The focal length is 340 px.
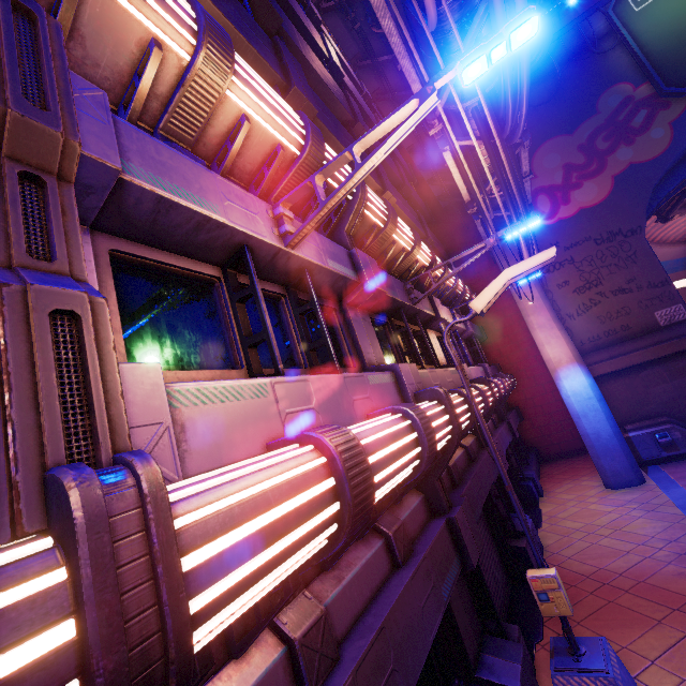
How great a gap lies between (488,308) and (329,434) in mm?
3847

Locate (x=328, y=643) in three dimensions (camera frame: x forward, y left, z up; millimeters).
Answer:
(2760, 116, -2419)

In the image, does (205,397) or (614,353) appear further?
(614,353)

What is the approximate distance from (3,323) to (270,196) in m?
4.61

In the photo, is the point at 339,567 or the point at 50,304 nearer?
the point at 50,304

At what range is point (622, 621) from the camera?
6.15 meters

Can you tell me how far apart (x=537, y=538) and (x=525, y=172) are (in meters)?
11.2

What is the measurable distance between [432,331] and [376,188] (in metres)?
5.07

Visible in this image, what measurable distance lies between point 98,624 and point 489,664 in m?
6.27

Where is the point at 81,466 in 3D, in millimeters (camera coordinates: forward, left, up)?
(1279, 973, -462)

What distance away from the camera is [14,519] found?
1193 millimetres

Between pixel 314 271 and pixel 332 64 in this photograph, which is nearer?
pixel 314 271

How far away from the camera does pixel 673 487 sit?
1039cm

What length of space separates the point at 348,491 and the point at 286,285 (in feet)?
10.9

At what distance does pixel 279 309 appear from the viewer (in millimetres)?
4977

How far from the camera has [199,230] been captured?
3.44 meters

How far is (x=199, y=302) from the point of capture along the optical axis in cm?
377

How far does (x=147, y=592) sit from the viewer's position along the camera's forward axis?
49.5 inches

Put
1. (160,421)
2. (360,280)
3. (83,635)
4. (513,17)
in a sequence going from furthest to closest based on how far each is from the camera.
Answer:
(360,280), (513,17), (160,421), (83,635)

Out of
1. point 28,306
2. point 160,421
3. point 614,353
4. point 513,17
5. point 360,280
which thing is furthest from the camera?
point 614,353

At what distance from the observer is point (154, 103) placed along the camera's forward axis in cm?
366

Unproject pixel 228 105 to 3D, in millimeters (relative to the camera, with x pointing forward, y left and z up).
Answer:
(4086, 1360, 2828)

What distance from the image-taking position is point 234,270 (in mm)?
4059
